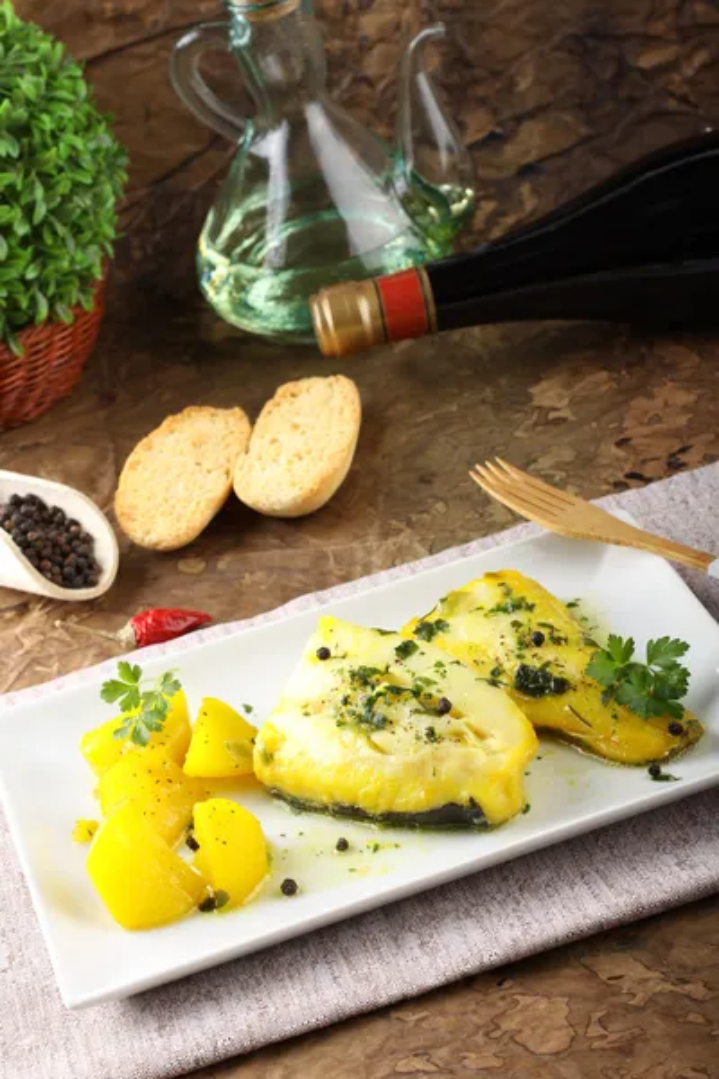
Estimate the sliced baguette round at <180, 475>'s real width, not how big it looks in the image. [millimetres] 45
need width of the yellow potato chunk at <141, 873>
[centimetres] 2.8
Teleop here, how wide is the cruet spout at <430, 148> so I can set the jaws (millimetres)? 32
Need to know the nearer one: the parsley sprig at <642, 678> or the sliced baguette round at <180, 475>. parsley sprig
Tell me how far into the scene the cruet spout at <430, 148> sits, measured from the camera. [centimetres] 104.6
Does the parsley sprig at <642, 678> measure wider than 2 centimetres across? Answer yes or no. Yes.
